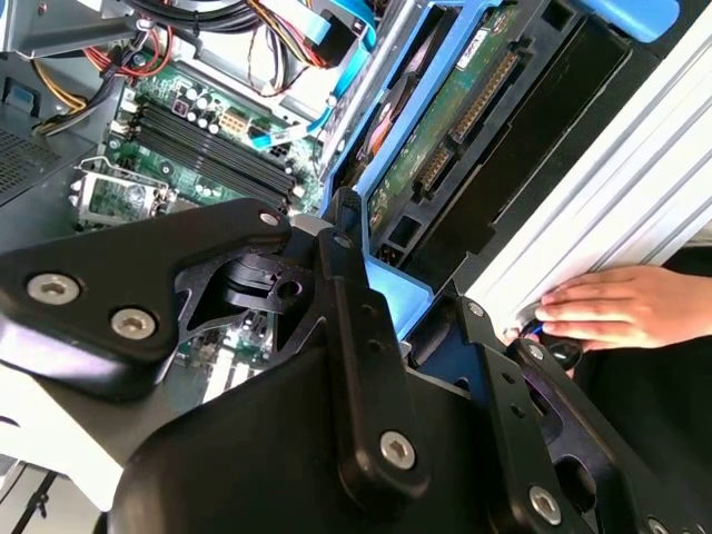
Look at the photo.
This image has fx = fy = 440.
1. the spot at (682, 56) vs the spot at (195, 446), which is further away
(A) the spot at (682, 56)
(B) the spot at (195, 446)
A
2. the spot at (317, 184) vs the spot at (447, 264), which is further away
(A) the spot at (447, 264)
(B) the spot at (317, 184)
B
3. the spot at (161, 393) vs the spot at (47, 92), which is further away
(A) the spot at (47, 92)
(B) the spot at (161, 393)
A
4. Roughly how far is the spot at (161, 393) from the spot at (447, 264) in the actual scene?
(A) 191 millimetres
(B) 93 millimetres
B
